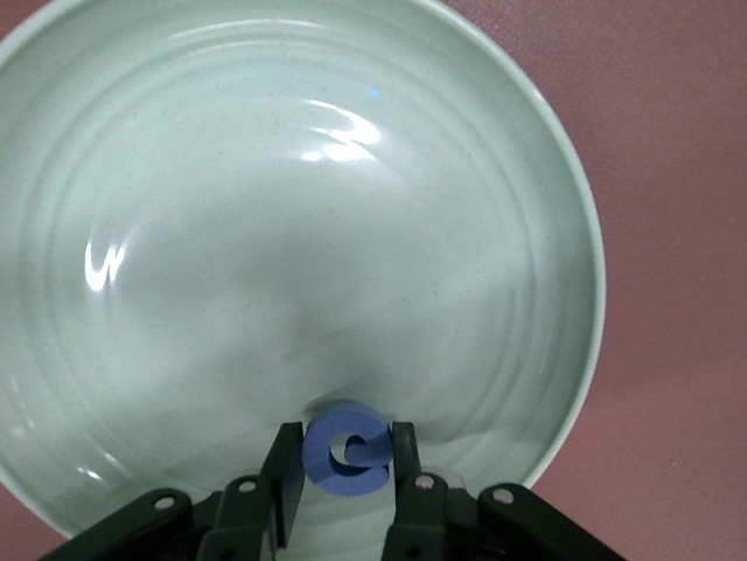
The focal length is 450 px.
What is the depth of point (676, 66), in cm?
14.4
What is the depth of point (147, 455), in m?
0.161
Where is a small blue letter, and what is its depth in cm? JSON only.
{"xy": [348, 451], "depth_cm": 15.2}
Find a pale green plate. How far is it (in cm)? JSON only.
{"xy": [293, 209], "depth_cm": 14.5}
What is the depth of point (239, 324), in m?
0.154
